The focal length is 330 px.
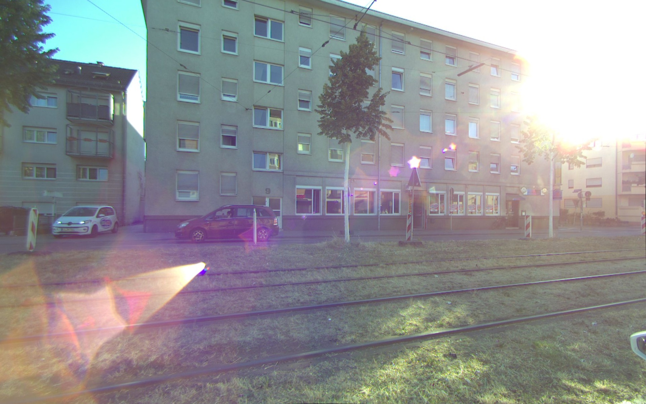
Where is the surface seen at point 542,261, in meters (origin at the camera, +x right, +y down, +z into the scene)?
(5.90, 1.48, 9.01)

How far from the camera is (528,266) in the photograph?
334 inches

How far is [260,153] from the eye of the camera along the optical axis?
25.4 m

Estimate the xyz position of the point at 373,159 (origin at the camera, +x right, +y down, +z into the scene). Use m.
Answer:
(3.47, -3.12, 23.79)

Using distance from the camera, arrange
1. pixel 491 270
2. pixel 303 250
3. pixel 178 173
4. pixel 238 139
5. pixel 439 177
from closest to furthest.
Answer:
pixel 491 270, pixel 303 250, pixel 178 173, pixel 238 139, pixel 439 177

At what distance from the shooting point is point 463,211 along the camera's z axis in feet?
89.5

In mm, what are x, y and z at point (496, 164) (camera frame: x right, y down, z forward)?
(14949, -3373, 28902)

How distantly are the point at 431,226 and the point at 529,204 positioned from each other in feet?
37.7

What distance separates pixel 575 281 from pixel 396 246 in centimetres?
532

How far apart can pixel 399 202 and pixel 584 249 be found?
13600 millimetres

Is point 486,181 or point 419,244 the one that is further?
point 486,181

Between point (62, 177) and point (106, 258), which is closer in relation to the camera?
point (106, 258)

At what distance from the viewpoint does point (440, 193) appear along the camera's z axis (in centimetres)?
3210

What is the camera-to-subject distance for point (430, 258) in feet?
30.8

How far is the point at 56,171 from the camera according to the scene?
28383 millimetres

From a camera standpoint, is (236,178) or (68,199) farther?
(68,199)

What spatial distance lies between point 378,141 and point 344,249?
15134 millimetres

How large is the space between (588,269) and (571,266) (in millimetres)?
545

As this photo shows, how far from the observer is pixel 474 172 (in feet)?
90.7

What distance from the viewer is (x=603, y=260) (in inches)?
371

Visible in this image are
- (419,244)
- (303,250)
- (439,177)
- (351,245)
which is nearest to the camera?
(303,250)

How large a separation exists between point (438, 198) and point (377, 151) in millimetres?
6829

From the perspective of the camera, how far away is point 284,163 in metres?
21.1
